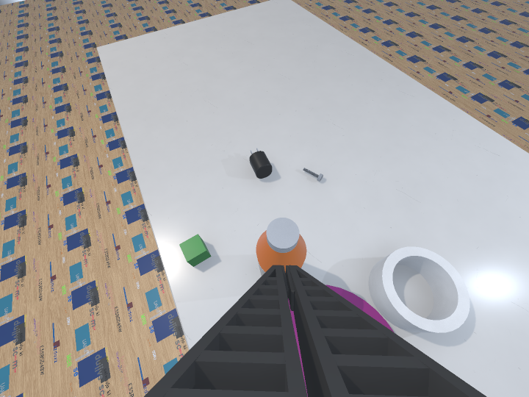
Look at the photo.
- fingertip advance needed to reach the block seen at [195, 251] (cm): 19
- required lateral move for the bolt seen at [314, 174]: right
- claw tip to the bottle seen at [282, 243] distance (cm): 6
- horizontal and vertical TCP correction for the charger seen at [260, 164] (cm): 3 left, then 9 up
